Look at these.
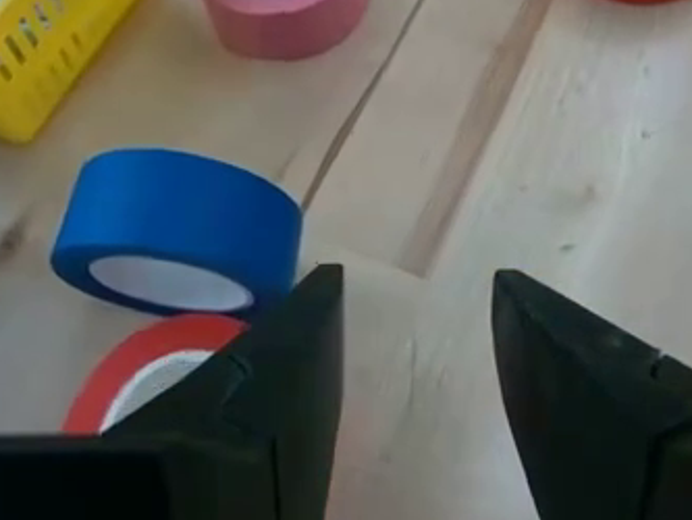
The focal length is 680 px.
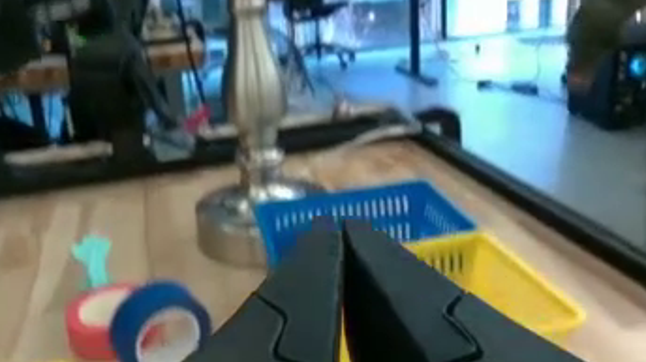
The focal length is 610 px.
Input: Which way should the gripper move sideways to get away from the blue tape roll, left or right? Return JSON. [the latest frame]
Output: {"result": "right"}
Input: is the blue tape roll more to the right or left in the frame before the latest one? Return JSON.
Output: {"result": "left"}
